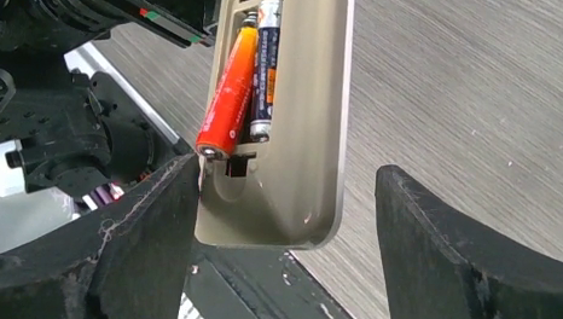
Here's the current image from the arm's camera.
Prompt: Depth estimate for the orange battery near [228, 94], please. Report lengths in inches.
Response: 6.1 in.

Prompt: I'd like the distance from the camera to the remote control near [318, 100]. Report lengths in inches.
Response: 5.6 in.

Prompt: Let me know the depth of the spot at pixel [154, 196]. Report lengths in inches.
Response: 4.4 in.

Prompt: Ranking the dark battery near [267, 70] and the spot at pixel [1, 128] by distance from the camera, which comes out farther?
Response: The spot at pixel [1, 128].

